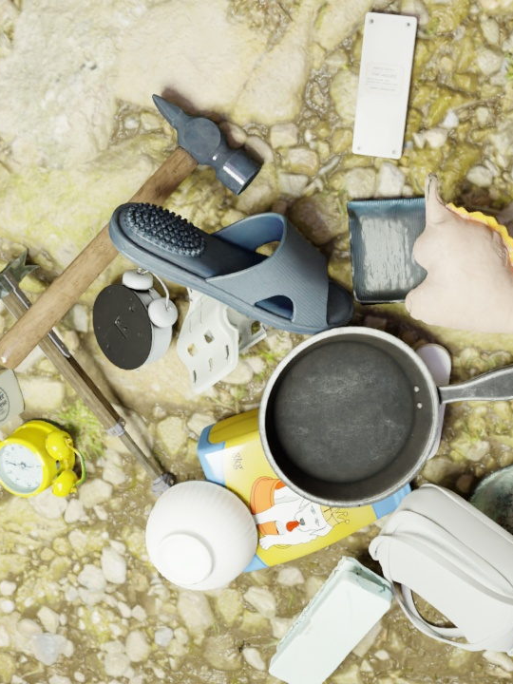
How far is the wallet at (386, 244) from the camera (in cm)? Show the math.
Endpoints: (385, 198), (385, 303)
Physical size ~ 10.9 cm
Size in pixels = 303 - 198 = 105 px
Focal length ~ 870 px
Distance from the camera = focal length * physical size / size in pixels = 870 * 10.9 / 105 = 90.3 cm
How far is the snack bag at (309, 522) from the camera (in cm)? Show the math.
Endpoints: (251, 561), (408, 493)
Physical size ~ 18.9 cm
Size in pixels = sqrt((408 - 251)**2 + (561 - 493)**2) = 171 px
Distance from the camera = focal length * physical size / size in pixels = 870 * 18.9 / 171 = 96.2 cm
